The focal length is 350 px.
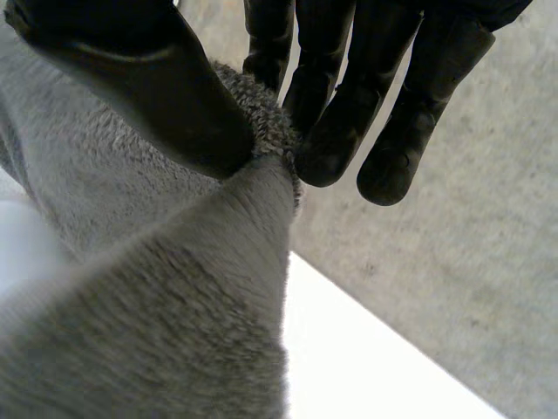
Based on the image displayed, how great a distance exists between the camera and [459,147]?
607 mm

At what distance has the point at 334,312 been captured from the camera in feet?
2.11

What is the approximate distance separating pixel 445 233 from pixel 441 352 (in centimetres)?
22.3

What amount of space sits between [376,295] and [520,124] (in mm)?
396

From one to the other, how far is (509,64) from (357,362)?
54.9 cm

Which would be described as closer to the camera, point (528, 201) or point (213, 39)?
point (528, 201)

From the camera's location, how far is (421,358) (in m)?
0.63

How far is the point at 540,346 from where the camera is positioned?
0.56 meters

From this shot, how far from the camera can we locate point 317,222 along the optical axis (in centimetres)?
74.9

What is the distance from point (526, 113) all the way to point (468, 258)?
0.848 ft

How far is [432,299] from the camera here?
0.64m

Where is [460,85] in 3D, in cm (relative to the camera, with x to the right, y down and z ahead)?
(32.5, -21.2, 60.0)

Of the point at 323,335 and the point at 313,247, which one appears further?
the point at 313,247

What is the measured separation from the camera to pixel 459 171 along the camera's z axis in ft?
1.99

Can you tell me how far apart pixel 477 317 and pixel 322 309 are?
27.5 cm

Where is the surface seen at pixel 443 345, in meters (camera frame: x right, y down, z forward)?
(0.312, 0.258, 0.634)

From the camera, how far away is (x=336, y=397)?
46.6 cm

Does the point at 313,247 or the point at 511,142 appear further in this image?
the point at 313,247

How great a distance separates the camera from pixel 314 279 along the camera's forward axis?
0.71m

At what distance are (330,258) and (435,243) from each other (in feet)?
0.69

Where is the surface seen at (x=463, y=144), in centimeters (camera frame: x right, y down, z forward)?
(33.1, -11.0, 60.3)
